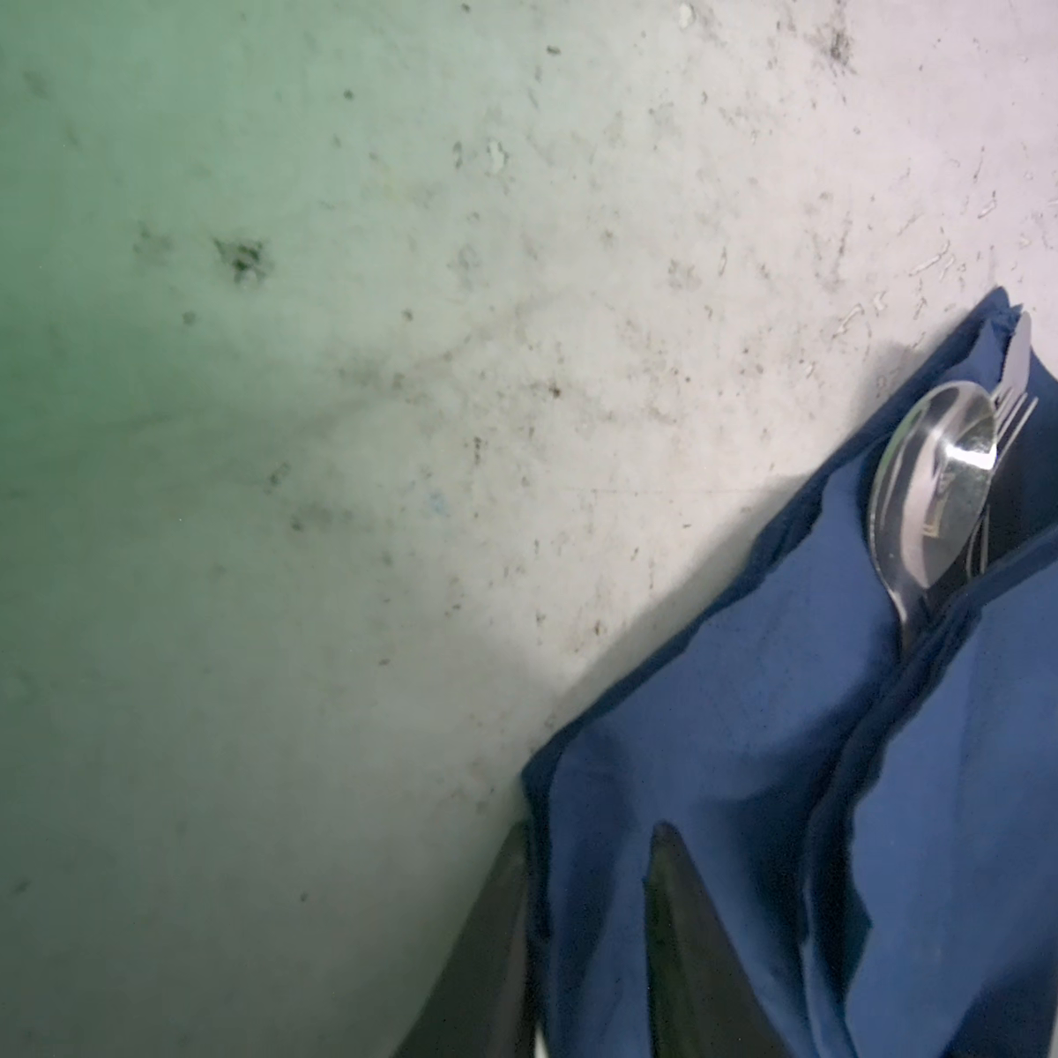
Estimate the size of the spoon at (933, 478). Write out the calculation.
True size ~ 4.6 cm
Edges: (886, 588), (975, 383)
Size in the image = sqrt((975 - 886)**2 + (588 - 383)**2) = 223 px
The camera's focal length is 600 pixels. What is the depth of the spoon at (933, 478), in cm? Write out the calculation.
Distance = focal length * true size / size in the image = 600 * 4.6 / 223 = 12.4 cm
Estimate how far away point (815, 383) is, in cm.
13.3
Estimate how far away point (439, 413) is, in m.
0.094
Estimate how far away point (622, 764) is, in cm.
10.3
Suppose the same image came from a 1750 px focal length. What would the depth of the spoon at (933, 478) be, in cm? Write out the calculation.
Distance = focal length * true size / size in the image = 1750 * 4.6 / 223 = 36.1 cm
